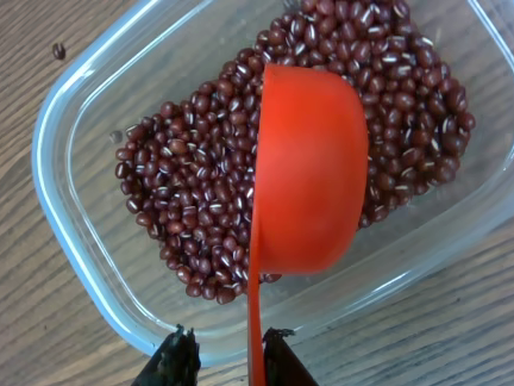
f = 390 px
Query: How big is the gap between the gripper tips and the bowl at 161,51?
Result: Distance from the claw tips to the bowl at 161,51 is estimated at 6.5 inches.
Query: Check the wrist cam and decide if the hand goes up or down to aim at the orange scoop at 312,136.
Result: Aiming the end effector at the orange scoop at 312,136 requires, in the camera image, a move up.
Query: is the orange scoop at 312,136 on the gripper's right side
Result: yes
Query: What's the along-axis gap between the gripper tips and the orange scoop at 312,136?
Result: In the gripper's forward direction, the gap from the tips to the orange scoop at 312,136 measures 1.2 inches.
